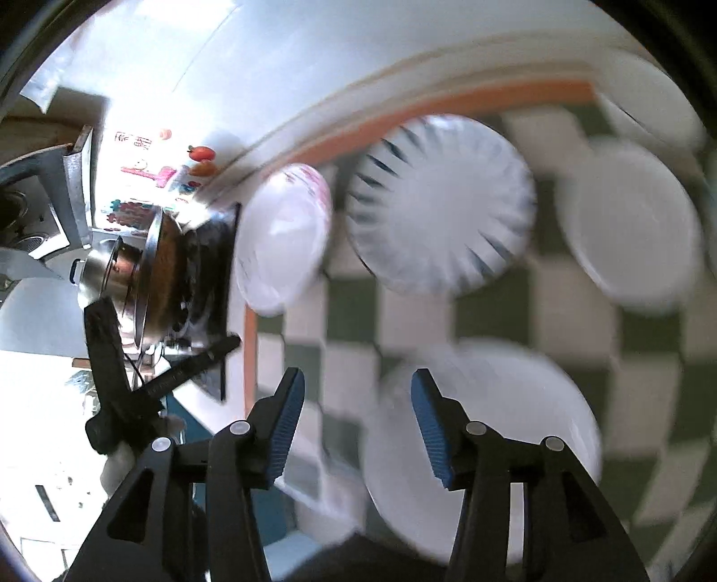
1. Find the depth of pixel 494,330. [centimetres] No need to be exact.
21
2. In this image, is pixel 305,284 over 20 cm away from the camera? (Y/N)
Y
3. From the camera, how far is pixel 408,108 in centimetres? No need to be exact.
28
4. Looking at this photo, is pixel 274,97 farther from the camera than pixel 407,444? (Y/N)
Y
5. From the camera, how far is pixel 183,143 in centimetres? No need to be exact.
36
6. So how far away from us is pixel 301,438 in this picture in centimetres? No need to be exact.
33
